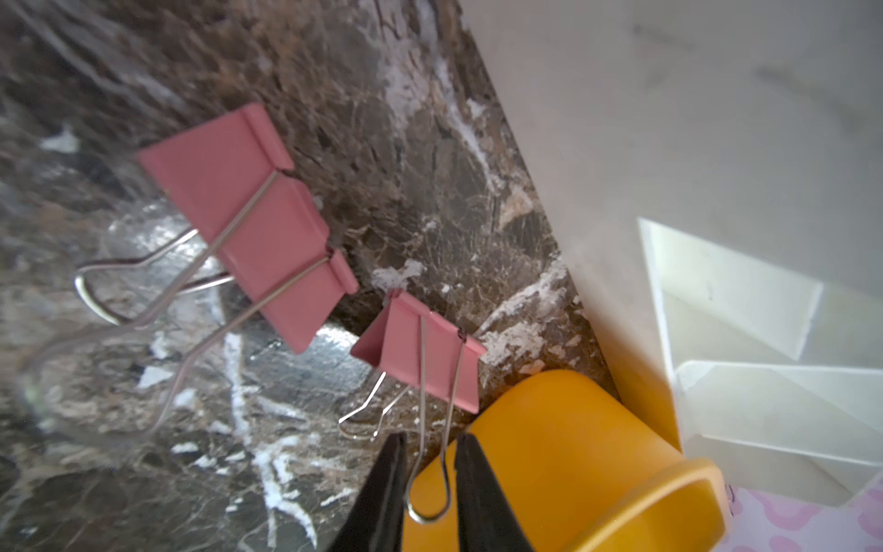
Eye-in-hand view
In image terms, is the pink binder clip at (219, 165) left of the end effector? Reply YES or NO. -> YES
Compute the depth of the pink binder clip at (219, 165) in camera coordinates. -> Roughly 6.3 centimetres
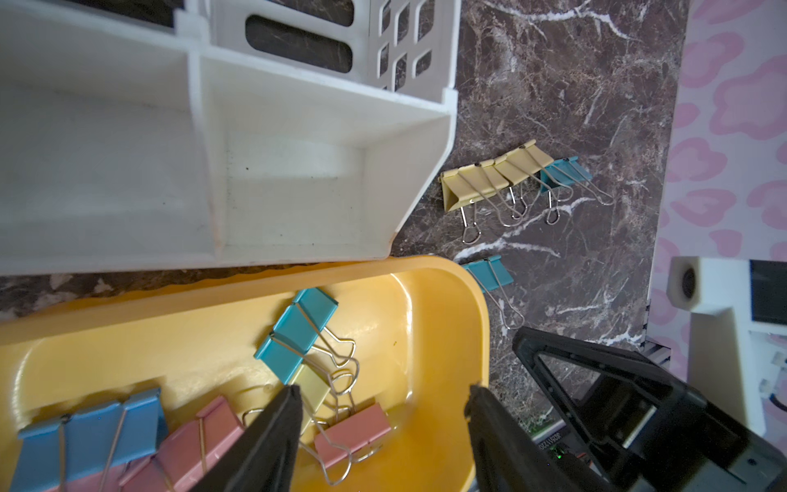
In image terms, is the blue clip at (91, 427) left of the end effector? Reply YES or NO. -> YES
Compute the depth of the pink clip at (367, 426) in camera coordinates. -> Roughly 19.4 centimetres
